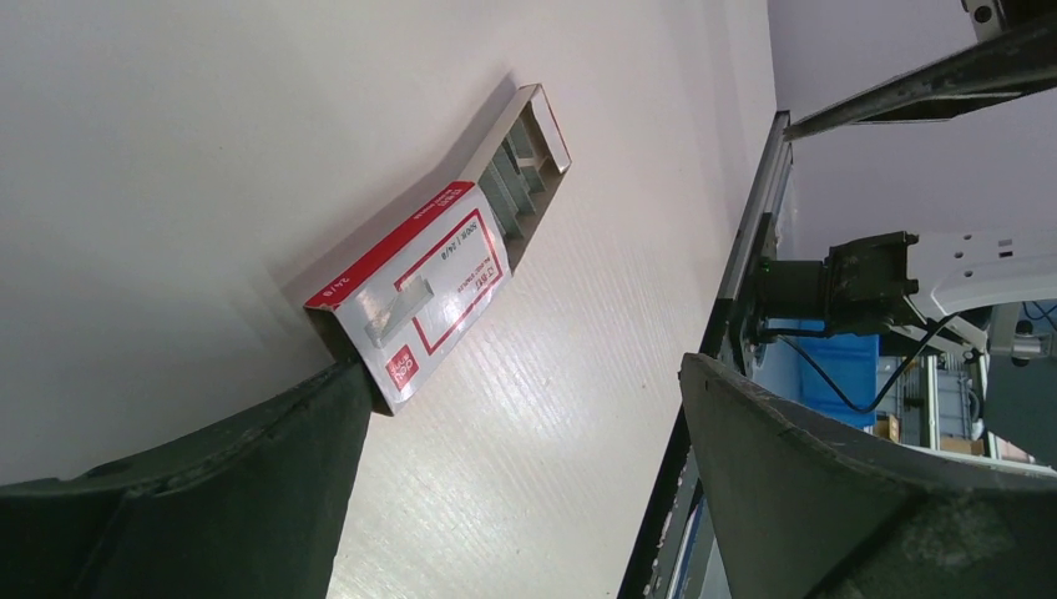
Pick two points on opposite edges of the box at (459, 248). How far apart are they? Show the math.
Physical span ≈ 3.9 cm
Opposite edges: (418, 208), (499, 288)
Apparent span = √((499 - 418)² + (288 - 208)²) = 114 px
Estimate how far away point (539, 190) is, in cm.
21.6
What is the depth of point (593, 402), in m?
0.280
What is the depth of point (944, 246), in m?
0.449
